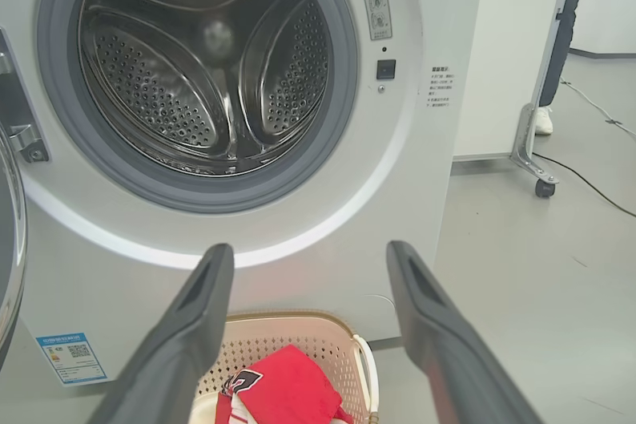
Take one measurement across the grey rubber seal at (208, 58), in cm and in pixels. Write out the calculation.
Actual size: about 32.9 cm
Edge pixels: (38, 58), (357, 58)
Apparent size = 357 - 38 = 319 px
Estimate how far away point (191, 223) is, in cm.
50.9
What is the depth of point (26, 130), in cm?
39.5
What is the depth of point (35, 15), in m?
0.371
